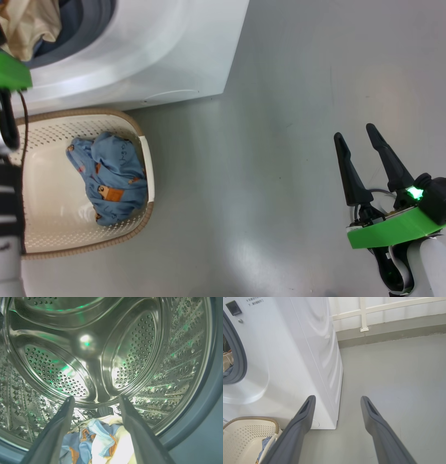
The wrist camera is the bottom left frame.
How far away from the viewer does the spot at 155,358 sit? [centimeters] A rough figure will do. 37 centimeters.
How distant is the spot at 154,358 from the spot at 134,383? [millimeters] 109 millimeters.
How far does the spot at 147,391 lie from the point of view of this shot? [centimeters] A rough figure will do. 37 centimeters.
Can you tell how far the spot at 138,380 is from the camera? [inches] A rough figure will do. 16 inches.
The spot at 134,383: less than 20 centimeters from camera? No.
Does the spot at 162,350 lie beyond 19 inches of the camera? No.
